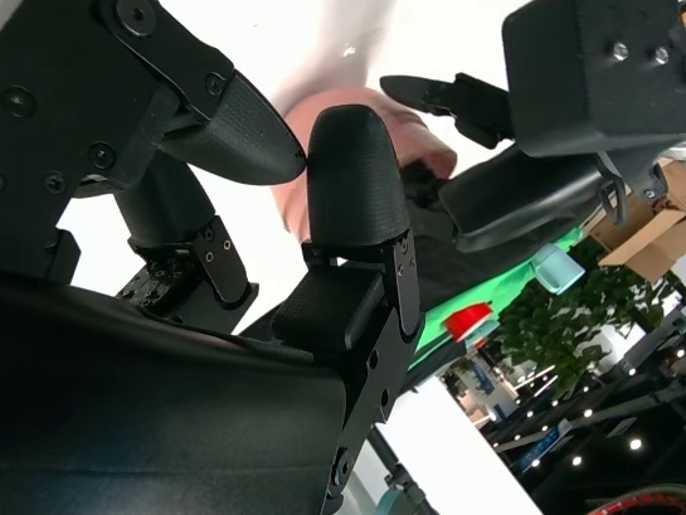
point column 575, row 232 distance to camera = 112.9 cm.
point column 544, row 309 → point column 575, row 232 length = 248.0 cm.
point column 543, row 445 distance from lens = 491.4 cm.
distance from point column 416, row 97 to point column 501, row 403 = 534.7 cm.
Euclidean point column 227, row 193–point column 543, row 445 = 536.9 cm.
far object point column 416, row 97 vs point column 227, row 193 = Point column 227, row 193.
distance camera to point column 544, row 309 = 341.4 cm.
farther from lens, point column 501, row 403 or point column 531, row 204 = Point column 501, row 403.
